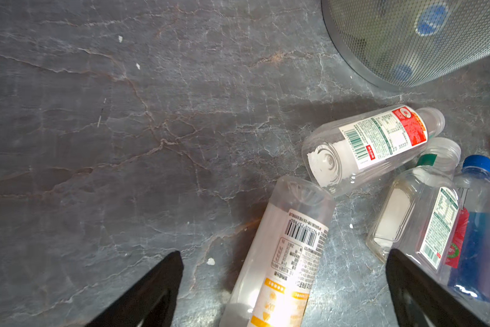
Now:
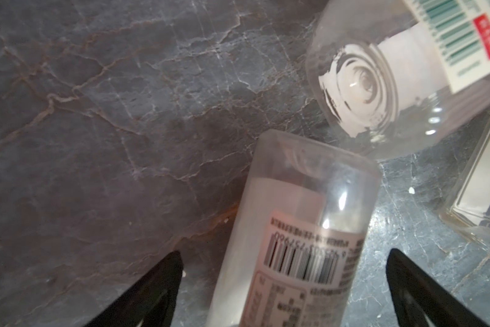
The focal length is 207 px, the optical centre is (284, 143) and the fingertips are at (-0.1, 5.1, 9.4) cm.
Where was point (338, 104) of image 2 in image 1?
[316, 168]
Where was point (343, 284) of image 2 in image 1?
[318, 250]
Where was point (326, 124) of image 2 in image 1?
[307, 179]
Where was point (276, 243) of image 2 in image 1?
[291, 223]
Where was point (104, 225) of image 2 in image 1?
[172, 222]
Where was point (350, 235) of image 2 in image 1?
[322, 225]
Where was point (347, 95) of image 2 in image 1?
[321, 165]
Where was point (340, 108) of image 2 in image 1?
[317, 170]
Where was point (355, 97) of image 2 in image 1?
[324, 166]
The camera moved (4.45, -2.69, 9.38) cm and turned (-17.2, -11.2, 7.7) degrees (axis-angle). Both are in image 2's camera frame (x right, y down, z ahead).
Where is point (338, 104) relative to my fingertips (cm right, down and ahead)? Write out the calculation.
Same point in image 1: (316, 168)
Lens distortion: small
With the camera's turn undone = (316, 168) rotated by (17.2, 11.2, -7.7) degrees = (359, 97)
Disparity in x = 359 - 338 = 21 px
Pixels from centre = 359 - 284 = 75 px
Depth = (focal length × move right - pixels from centre × move ahead) / disparity = (207 × 4.45 - 75 × 9.38) / 21 = (921.15 - 703.5) / 21 = 217.65 / 21 = 10.4 cm
Right of the camera = (x - centre x) × depth / focal length = (338 - 284) × 10.4 / 207 = 2.7 cm
Down from the camera = (y - centre y) × depth / focal length = (104 - 143) × 10.4 / 207 = -2.0 cm
From the fingertips = (right, down, depth) - fingertips = (2.7, -2.0, 10.4) - (-0.1, 5.1, 9.4) = (2.8, -7.1, 1.0) cm
Would closing now pinch that exact spot? no
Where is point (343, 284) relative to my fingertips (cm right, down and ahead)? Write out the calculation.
Same point in image 1: (318, 250)
Lens distortion: small
With the camera's turn undone = (318, 250) rotated by (17.2, 11.2, -7.7) degrees = (366, 176)
Disparity in y = 176 - 284 = -108 px
Pixels from centre = 176 - 143 = 33 px
Depth = (focal length × move down - pixels from centre × move ahead) / disparity = (207 × (-2.69) - 33 × 9.38) / (-108) = (-556.83 - 309.54) / (-108) = -866.37 / (-108) = 8.0 cm
Right of the camera ≈ 2.3 cm
Down from the camera ≈ 5.1 cm
From the fingertips = (right, down, depth) - fingertips = (2.3, 5.1, 8.0) - (-0.1, 5.1, 9.4) = (2.4, 0.0, -1.4) cm
Would closing now pinch that exact spot? maybe
